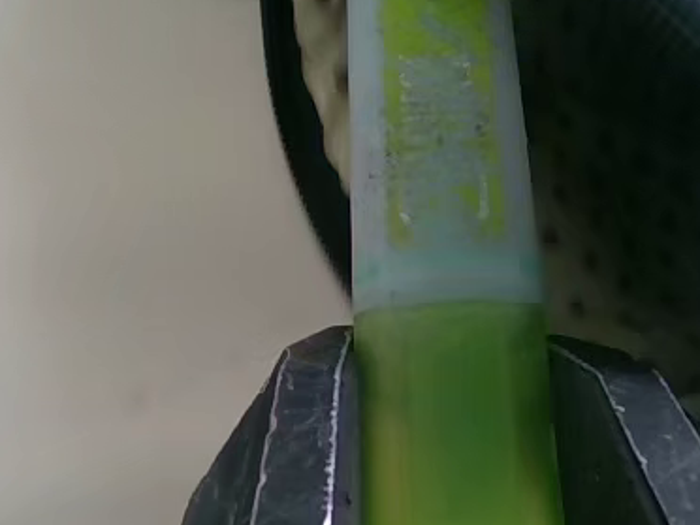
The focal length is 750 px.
**Question:** Distance of the point at (397,341) from the lens? Answer in a sentence.
**Answer:** The estimated depth of the point at (397,341) from the camera is 8.7 cm.

**Question:** distance between the point at (390,12) and the point at (514,264)? Answer in a sentence.
**Answer:** The segment joining the point at (390,12) and the point at (514,264) has a length of 3.9 cm.

**Question:** what depth is the point at (390,12) at
Answer in a sentence.
**Answer:** From where the picture was taken, the point at (390,12) is about 10.2 cm away.

**Question:** Is the distance from the camera to the point at (307,32) greater than the distance to the point at (514,264)?
**Answer:** yes

**Question:** camera to the point at (471,486) distance pls
Answer in a sentence.
**Answer:** In this image, the depth of the point at (471,486) is roughly 8.3 cm.

**Question:** What distance is there between the point at (307,32) and the point at (471,486)? Answer in a sentence.
**Answer:** The straight-line distance between the point at (307,32) and the point at (471,486) is 8.1 cm.

**Question:** Looking at this photo, what's the depth of the point at (397,42)? Answer in a sentence.
**Answer:** The picture puts the point at (397,42) at a depth of 10.0 cm.

